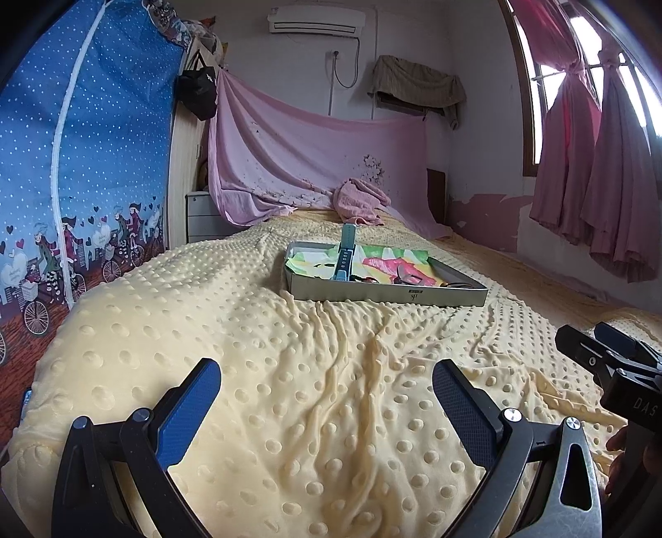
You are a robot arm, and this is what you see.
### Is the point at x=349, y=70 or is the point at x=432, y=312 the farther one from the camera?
Probably the point at x=349, y=70.

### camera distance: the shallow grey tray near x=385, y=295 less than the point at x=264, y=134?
yes

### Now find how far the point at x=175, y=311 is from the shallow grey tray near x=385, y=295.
I'd say 27.4cm.

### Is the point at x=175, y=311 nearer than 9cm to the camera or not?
no

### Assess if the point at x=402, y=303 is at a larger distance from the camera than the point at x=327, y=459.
yes

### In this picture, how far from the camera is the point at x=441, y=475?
I'd estimate 12.1cm.

